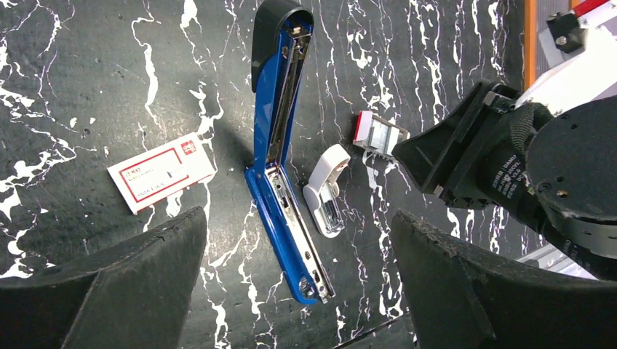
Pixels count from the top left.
(1) How far are the tips of the gripper jaws from the stapler near x=284, y=19, in inches?
Solution: 4
